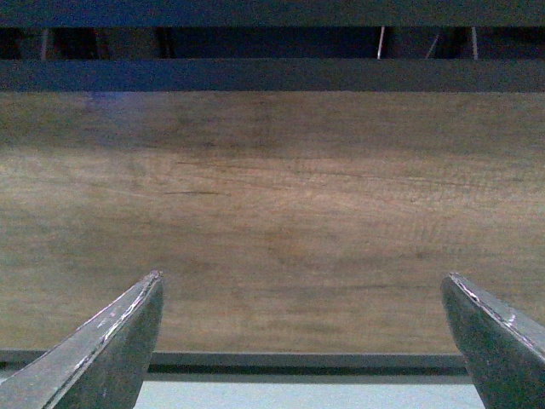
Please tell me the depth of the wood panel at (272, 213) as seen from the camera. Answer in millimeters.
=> Along the camera's viewing axis, the wood panel at (272, 213) is 385 mm out.
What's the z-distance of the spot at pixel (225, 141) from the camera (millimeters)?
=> The z-distance from the camera to the spot at pixel (225, 141) is 345 mm.
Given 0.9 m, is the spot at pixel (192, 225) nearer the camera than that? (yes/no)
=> yes
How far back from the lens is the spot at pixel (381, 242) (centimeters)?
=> The range from the camera to the spot at pixel (381, 242) is 40.2 cm.
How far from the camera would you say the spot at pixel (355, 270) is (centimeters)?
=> In camera coordinates, the spot at pixel (355, 270) has a depth of 42.6 cm.
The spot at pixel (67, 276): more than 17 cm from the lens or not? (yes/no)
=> yes
